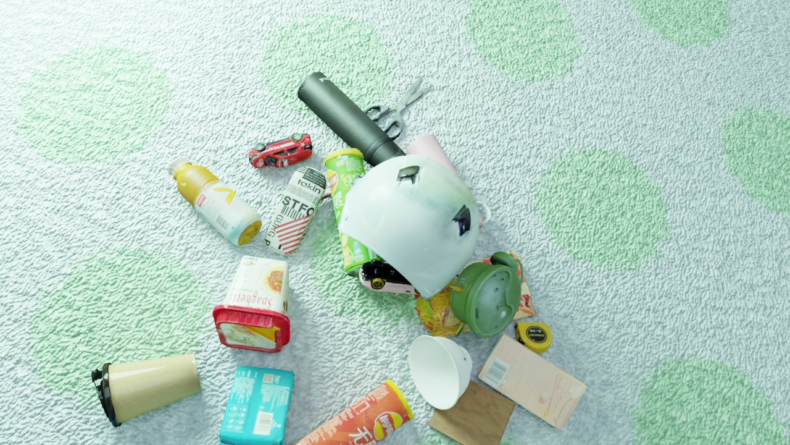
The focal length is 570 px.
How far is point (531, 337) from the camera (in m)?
0.96
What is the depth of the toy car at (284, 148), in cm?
103.8
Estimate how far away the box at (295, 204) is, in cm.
98.8
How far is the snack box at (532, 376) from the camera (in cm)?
93.1
